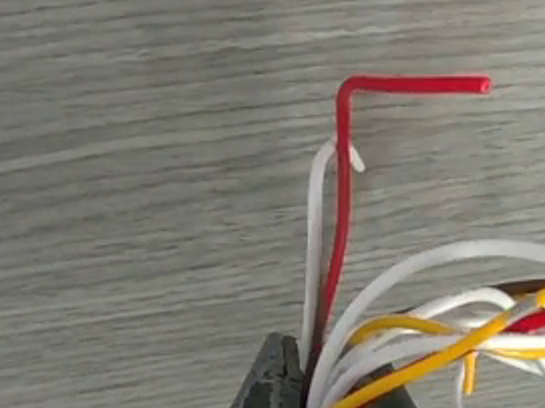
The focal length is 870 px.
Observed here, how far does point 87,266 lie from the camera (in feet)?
0.663

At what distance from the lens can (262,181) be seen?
193mm

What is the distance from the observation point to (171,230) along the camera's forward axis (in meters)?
0.198

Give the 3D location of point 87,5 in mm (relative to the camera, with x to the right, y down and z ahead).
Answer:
(-36, -39, 179)

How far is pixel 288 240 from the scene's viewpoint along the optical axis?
19.8 cm

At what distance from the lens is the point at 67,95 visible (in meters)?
0.186

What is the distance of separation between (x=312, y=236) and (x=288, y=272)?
1.3cm

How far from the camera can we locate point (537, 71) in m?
0.181

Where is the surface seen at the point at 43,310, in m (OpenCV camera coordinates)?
(-0.053, 0.025, 0.207)

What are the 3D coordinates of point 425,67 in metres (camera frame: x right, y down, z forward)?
(0.032, -0.028, 0.182)

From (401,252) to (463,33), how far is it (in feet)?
0.169

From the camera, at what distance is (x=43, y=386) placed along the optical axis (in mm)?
216

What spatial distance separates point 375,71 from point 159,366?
89 mm

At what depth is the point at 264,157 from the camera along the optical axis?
191 mm

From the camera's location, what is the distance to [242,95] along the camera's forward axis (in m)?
0.185
